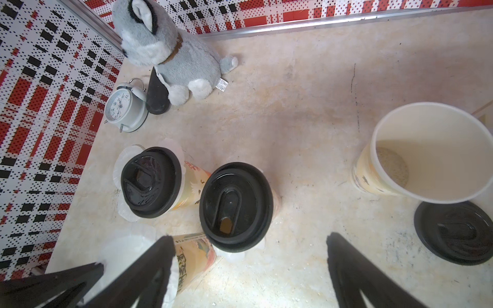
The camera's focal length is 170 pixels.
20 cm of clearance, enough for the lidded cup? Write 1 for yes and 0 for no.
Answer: 1
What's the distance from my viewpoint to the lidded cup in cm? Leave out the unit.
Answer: 18
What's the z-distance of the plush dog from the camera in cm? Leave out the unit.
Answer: 34
